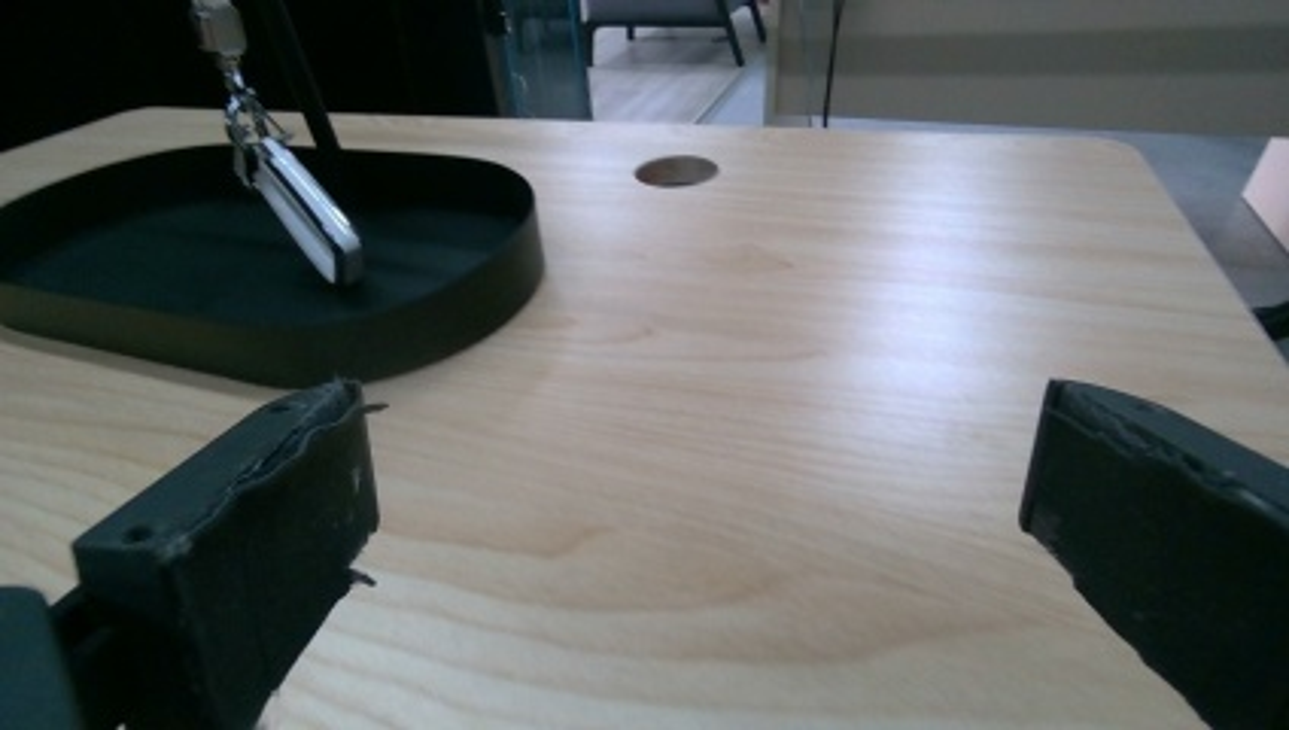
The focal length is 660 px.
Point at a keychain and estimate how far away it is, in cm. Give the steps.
Pixel: (272, 171)
Opposite edges: (234, 162), (287, 133)
Span in pixels = √((287 − 234)² + (162 − 133)²) = 60 px
Actual span ≈ 2.6 cm
Distance from the camera = focal length × actual span / span in pixels = 660 × 2.6 / 60 = 28.6 cm
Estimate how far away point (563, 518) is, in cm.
18.8
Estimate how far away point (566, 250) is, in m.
0.32
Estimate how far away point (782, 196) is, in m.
0.35
